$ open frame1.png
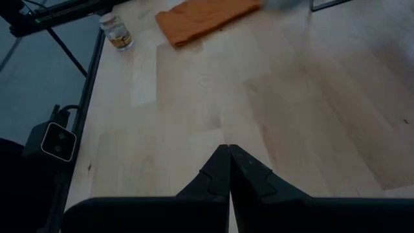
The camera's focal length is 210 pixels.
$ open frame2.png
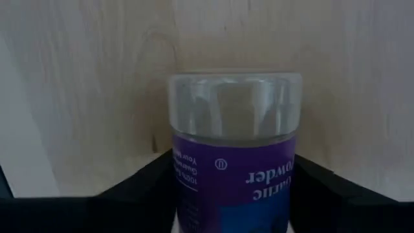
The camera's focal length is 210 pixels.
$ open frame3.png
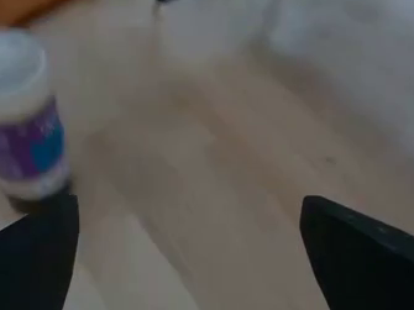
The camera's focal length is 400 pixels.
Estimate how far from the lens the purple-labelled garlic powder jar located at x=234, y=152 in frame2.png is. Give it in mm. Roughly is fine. 65 mm
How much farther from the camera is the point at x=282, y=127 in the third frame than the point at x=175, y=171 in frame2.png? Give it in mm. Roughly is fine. 247 mm
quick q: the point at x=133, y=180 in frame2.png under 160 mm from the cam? yes
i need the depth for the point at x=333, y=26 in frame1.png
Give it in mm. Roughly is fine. 319 mm
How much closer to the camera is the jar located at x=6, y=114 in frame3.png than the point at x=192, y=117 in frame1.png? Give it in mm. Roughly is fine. 110 mm
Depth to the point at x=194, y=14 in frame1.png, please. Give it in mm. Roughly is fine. 407 mm
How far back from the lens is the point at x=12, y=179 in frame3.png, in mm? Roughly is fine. 212 mm
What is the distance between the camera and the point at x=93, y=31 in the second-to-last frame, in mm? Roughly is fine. 97 mm
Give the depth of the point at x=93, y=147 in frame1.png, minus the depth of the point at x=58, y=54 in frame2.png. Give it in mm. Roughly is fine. 192 mm
